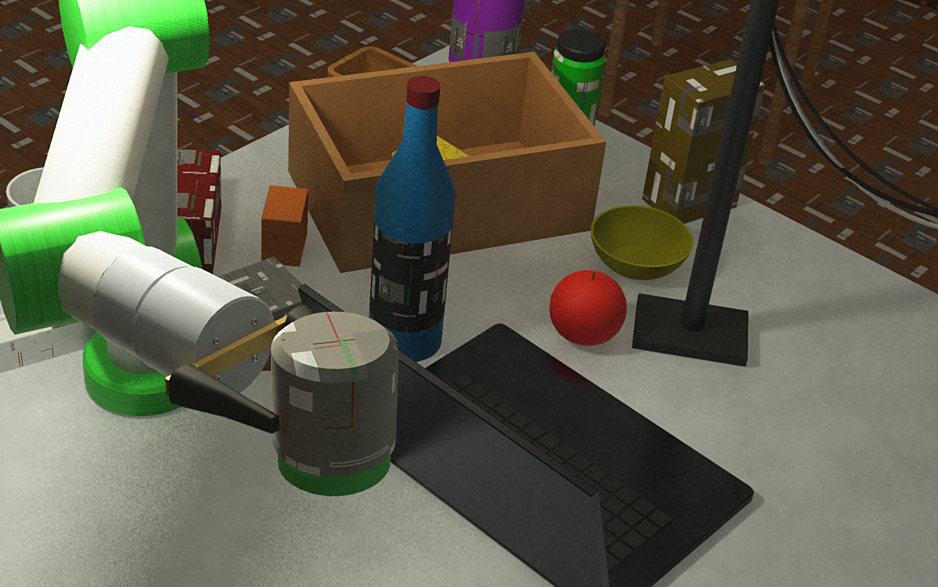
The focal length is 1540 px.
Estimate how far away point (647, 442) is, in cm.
146.7
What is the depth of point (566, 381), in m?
1.527
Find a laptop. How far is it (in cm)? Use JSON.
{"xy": [536, 491], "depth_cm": 121.6}
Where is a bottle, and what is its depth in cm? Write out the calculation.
Location: (413, 230)
Opposite edges: (375, 214), (452, 221)
Apparent size = √((452 - 375)² + (221 - 214)²) = 77 px
Physical size ≈ 7.4 cm
Depth = focal length · physical size / apparent size = 1540 · 7.4 / 77 = 148.0 cm
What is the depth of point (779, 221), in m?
1.796
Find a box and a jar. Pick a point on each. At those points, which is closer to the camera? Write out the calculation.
Box: at (692, 139), depth ≈ 169.5 cm
Jar: at (334, 402), depth ≈ 92.4 cm
Depths: 92.4 < 169.5
Closer to the camera: jar
